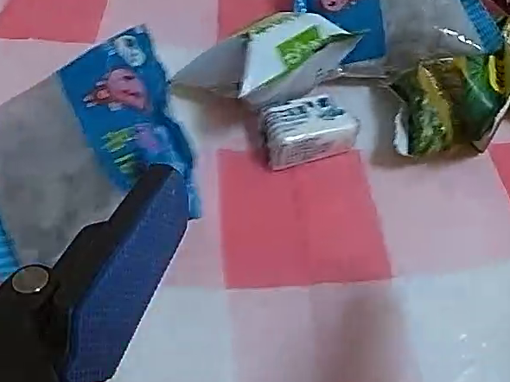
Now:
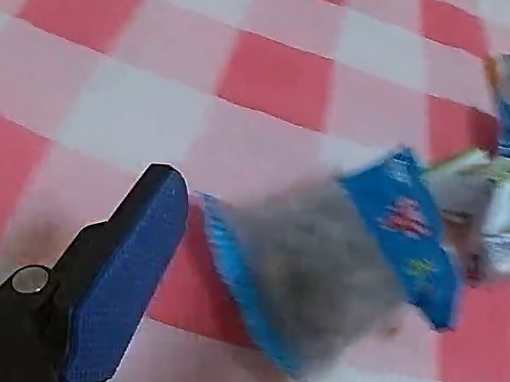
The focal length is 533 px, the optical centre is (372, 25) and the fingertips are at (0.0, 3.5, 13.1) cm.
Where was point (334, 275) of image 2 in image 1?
[43, 167]
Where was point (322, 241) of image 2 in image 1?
[31, 135]
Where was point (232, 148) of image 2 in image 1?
[1, 79]
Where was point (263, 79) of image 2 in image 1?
[39, 9]
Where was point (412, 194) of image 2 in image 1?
[132, 65]
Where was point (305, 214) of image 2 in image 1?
[21, 113]
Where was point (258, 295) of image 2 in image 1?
out of view
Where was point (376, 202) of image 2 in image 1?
[86, 82]
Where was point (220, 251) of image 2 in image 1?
out of view
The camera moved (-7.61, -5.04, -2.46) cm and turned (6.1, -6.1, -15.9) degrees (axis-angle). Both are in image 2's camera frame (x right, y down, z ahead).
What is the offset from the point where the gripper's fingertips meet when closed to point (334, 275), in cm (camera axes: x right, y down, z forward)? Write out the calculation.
In image 1: (43, 167)
Lens distortion: too large to triangulate
Depth by eye ≈ 15.4 cm
Right of the camera ≈ -1.2 cm
Down from the camera ≈ 7.8 cm
From the fingertips = (right, down, depth) - fingertips = (-1.2, 7.8, 15.4) - (0.0, 3.5, 13.1) = (-1.2, 4.3, 2.3) cm
Would the fingertips close on that exact spot? no
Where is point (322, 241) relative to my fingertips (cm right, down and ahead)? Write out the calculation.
In image 1: (31, 135)
Lens distortion: too large to triangulate
Depth by eye ≈ 16.1 cm
Right of the camera ≈ -1.6 cm
Down from the camera ≈ 7.0 cm
From the fingertips = (right, down, depth) - fingertips = (-1.6, 7.0, 16.1) - (0.0, 3.5, 13.1) = (-1.6, 3.5, 3.0) cm
Would the fingertips close on that exact spot? no
